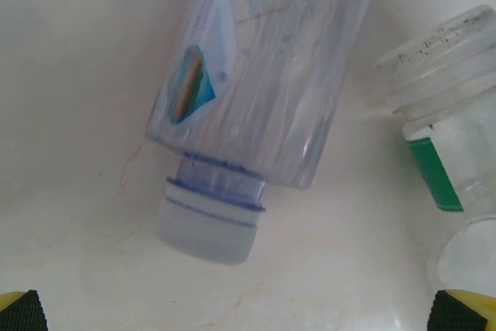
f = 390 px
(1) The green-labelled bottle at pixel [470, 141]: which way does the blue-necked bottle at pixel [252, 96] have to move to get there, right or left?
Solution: Right
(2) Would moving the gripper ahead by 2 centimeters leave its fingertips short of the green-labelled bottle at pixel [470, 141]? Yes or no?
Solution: Yes
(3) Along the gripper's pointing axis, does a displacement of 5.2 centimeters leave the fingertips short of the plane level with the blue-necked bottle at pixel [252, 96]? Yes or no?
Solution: Yes
